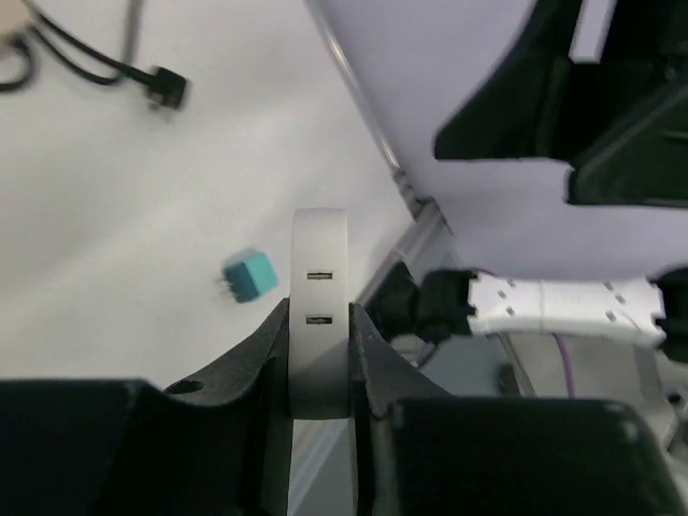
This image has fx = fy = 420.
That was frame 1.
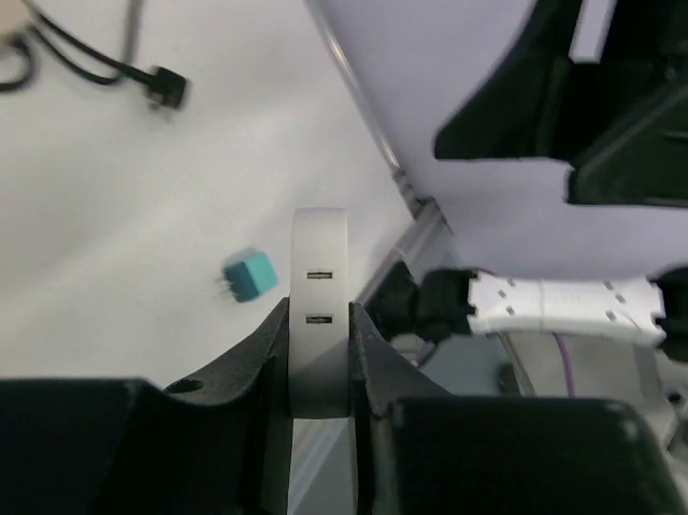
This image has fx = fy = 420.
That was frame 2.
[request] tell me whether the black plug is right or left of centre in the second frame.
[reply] left
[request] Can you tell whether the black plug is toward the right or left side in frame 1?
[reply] left
